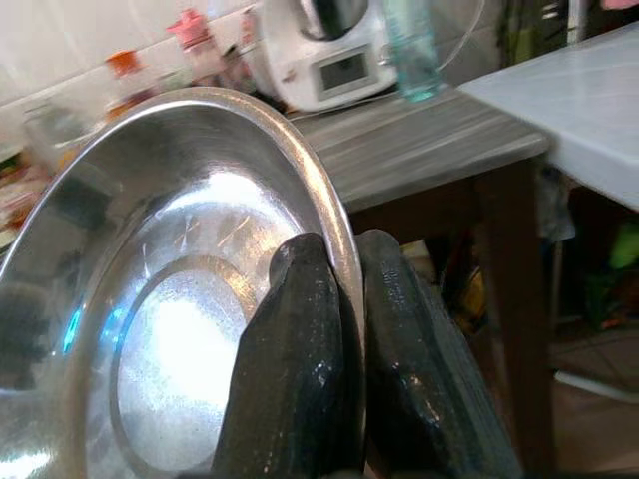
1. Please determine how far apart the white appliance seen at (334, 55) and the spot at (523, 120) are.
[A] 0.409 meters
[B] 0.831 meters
A
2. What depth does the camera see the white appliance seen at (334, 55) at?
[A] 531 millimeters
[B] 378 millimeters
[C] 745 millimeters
C
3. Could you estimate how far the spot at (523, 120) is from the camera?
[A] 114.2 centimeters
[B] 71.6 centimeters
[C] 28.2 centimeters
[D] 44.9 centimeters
D
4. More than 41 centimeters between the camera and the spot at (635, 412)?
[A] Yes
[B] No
A
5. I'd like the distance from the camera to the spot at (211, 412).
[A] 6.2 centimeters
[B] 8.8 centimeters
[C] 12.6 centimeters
C
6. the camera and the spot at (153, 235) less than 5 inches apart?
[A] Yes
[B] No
B
